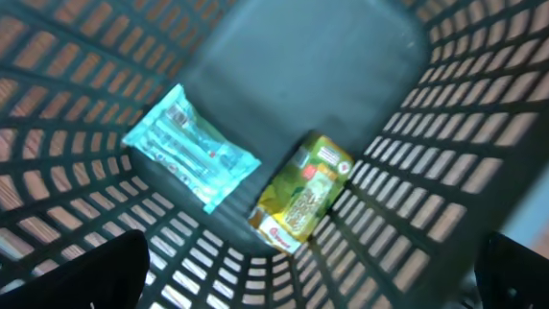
Q1. The yellow-green packet located at [300, 194]: nearer than 0.6 metres to the end effector's fingertips? Answer yes or no.
A1. Yes

Q2. The teal packet located at [191, 159]: nearer than 0.4 metres to the end effector's fingertips? Answer yes or no.
A2. Yes

